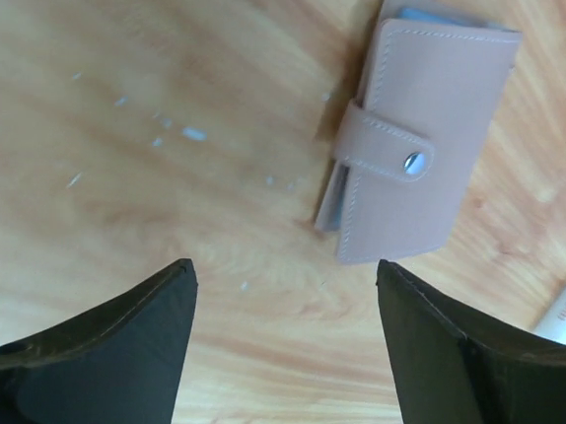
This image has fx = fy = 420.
length the card holder please
Reply in plain English.
Around 12.2 cm, longest side.
